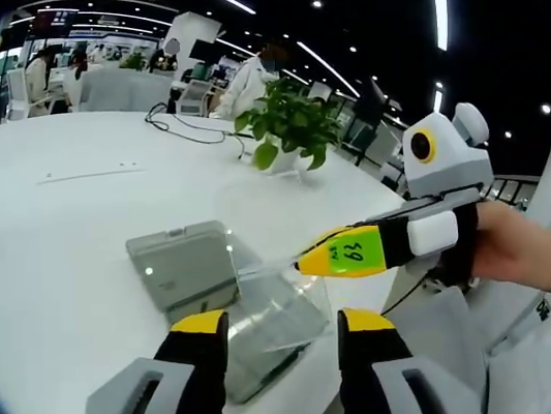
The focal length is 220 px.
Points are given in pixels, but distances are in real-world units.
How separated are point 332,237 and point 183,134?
0.80 m

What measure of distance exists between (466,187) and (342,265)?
10.9 cm

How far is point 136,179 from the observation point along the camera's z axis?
398mm

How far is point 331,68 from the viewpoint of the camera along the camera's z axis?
443.6 cm

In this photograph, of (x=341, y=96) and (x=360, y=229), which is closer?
(x=360, y=229)

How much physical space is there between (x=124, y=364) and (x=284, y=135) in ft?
2.12

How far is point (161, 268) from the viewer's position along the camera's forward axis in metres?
0.23

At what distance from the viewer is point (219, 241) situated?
320 mm

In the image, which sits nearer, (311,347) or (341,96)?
(311,347)

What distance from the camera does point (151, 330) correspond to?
0.18 metres

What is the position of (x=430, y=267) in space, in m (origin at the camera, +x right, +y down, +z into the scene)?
(0.100, 0.038, 0.110)

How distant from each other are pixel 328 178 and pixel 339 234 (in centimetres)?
89.5

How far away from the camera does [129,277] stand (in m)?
0.22

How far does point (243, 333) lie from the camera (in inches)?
8.97

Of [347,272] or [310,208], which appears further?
[310,208]

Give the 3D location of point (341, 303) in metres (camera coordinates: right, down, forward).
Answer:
(0.113, 0.165, 0.333)

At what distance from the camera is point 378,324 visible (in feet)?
0.26
